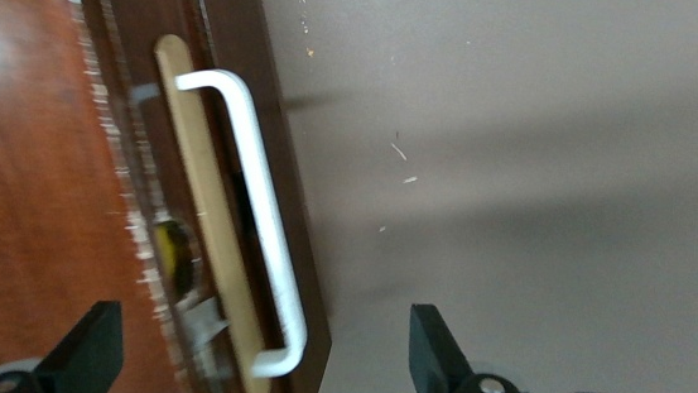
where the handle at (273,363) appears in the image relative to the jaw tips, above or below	below
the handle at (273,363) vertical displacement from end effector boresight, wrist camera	down by 65mm
